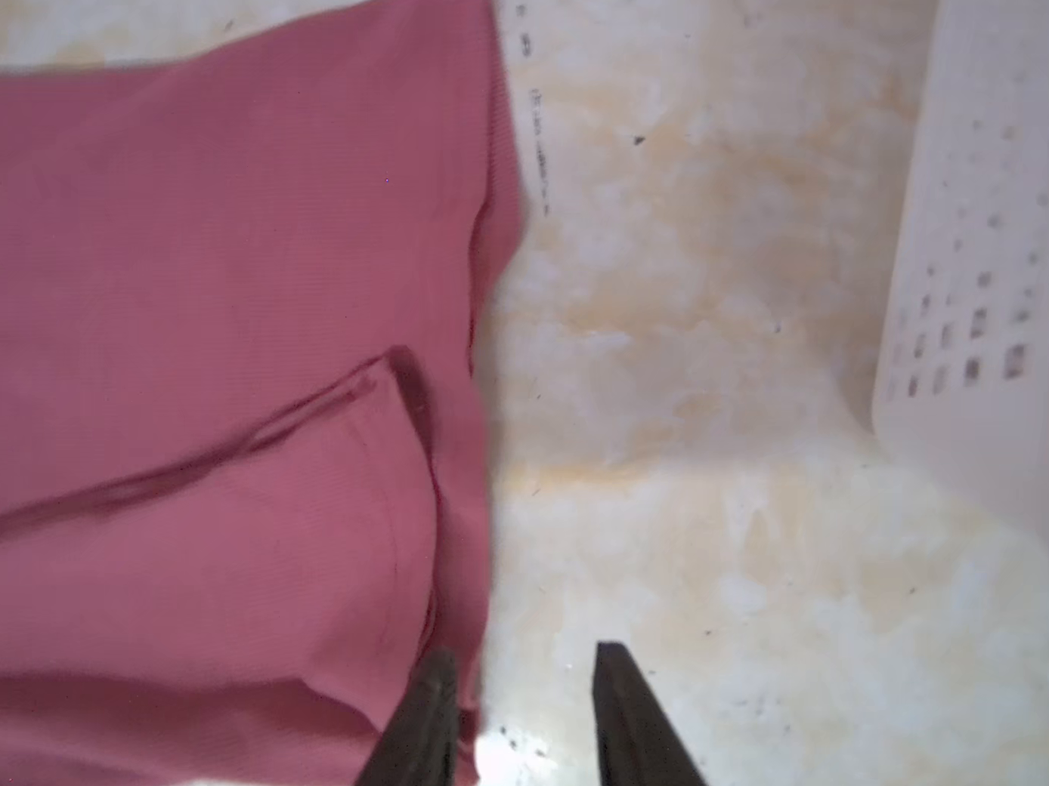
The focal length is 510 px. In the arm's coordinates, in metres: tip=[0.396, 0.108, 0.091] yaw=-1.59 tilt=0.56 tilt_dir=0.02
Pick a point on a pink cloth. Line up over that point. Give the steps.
Pink cloth: pixel (140, 518)
Going straight down, the gripper lands at: (523, 580)
Gap right in the image ≈ -0.132 m
Gap up in the image ≈ 0.020 m
Image right, in the arm's axes = (cos(yaw), sin(yaw)) = (cos(-1.59), sin(-1.59)) = (-0.019, -1.000)
Image up, in the arm's axes = (-sin(yaw), cos(yaw)) = (1.000, -0.019)
Move = gap right · image right + gap up · image up = -0.132 · (-0.019, -1.000) + 0.020 · (1.000, -0.019) = (0.023, 0.132) m
New position = tip + move = (0.396, 0.108) + (0.023, 0.132) = (0.419, 0.240) m
Distance to move = √(0.023² + 0.132²) = 0.134 m
Already lined up (within 0.02 m)? 0.134 ≥ 0.02, so no
